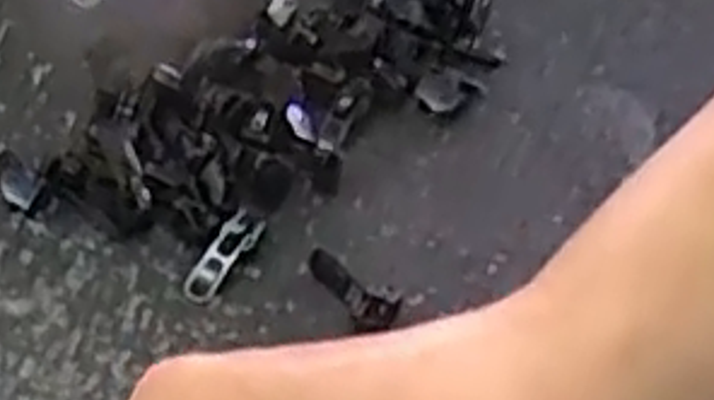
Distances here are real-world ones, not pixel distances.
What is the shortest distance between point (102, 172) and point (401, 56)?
93 mm

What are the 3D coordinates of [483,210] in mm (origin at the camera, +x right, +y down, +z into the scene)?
(33, 3, 358)

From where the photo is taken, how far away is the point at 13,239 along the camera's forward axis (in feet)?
1.146

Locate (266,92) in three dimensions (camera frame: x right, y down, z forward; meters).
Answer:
(-0.025, -0.030, 0.378)

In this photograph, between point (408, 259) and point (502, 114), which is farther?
point (502, 114)

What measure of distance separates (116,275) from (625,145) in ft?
0.464

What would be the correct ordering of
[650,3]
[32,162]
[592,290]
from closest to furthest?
1. [592,290]
2. [32,162]
3. [650,3]

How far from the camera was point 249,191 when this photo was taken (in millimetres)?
357

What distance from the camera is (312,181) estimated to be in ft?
1.194

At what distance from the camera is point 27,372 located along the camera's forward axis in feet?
1.065

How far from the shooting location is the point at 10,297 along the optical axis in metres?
0.338

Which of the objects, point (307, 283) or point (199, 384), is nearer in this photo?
point (199, 384)

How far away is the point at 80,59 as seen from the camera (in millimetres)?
394

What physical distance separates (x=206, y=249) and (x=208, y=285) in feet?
0.034

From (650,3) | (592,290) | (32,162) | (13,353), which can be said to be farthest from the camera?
(650,3)

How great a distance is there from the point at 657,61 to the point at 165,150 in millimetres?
143

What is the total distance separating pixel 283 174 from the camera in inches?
14.18

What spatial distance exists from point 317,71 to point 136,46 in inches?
2.19

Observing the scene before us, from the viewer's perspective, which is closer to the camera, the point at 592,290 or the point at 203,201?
the point at 592,290

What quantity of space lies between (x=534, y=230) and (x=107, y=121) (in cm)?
11.9

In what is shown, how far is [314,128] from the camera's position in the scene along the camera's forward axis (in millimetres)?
373

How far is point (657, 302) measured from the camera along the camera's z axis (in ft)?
0.777

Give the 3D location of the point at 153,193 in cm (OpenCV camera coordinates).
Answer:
(-5.4, -0.2, 35.5)
